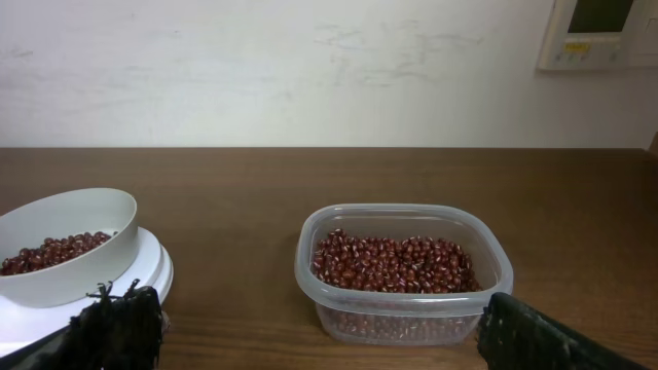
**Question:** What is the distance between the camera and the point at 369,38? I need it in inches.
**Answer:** 21.3 in.

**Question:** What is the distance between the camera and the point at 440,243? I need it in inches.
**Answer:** 12.2 in.

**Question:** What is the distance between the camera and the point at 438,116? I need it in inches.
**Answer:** 23.6 in.

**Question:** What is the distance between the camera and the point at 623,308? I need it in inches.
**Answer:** 11.8 in.

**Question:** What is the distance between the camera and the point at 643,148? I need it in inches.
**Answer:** 24.0 in.

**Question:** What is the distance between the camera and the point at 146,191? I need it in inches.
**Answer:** 19.5 in.

